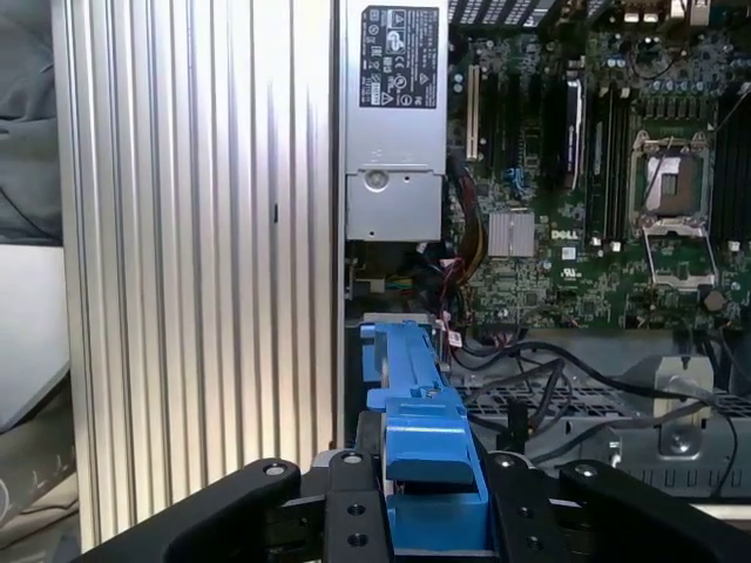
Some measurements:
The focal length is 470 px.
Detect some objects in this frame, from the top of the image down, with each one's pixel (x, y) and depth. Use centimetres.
green motherboard: [589, 262], 46.4 cm
black cable: [708, 348], 48.7 cm
black cable: [513, 350], 47.6 cm
black cable: [485, 352], 47.3 cm
black cable: [543, 370], 45.5 cm
black cable: [642, 422], 36.6 cm
black cable: [500, 428], 39.2 cm

